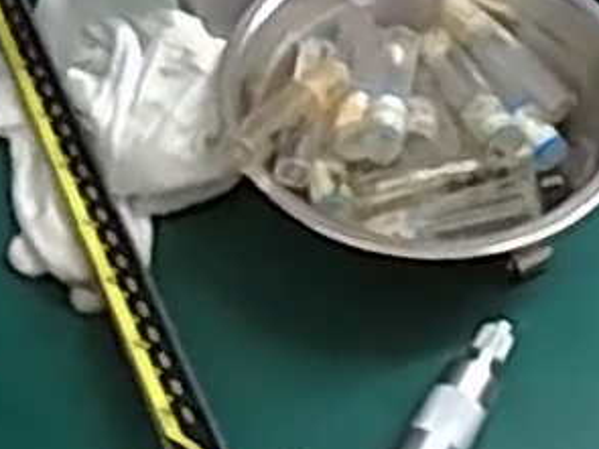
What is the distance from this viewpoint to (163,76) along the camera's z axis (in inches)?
18.88

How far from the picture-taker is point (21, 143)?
0.50 meters

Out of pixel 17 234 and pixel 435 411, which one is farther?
pixel 17 234

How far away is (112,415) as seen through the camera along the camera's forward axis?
0.44 m

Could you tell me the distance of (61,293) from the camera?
47.4cm

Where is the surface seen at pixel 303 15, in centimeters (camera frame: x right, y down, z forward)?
(0.1, -7.0, 48.7)

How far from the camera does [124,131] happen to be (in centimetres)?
47.7

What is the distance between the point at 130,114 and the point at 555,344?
6.04 inches

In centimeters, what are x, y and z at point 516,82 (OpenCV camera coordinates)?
(7.2, -4.7, 48.6)

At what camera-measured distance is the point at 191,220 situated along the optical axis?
1.601ft

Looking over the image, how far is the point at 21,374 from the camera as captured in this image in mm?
451

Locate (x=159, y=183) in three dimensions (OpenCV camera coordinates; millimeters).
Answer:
(-45, -13, 474)

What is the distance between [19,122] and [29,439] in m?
0.12

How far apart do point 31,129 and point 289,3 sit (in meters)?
0.10

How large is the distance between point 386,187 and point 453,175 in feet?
0.07

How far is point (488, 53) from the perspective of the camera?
19.23 inches

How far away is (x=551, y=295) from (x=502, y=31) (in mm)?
89

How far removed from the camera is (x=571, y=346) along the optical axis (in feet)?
1.50

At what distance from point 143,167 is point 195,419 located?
9.2cm
